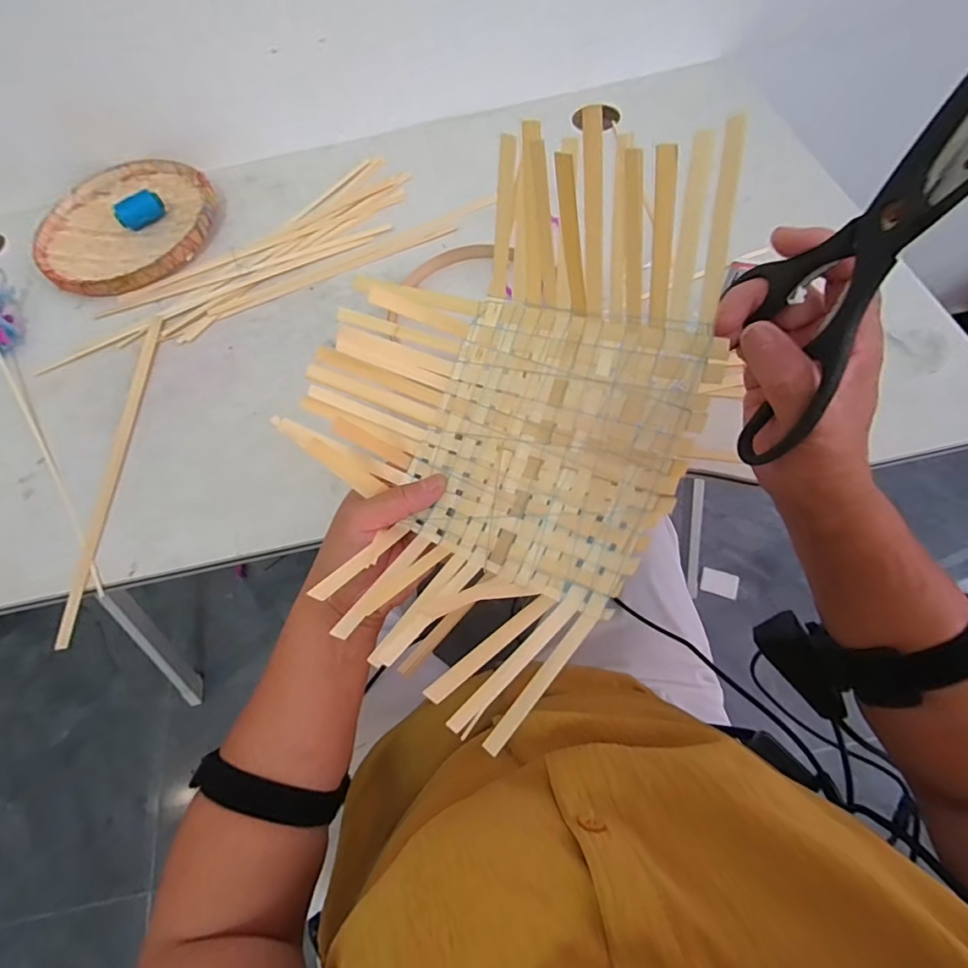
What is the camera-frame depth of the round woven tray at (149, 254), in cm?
60.6
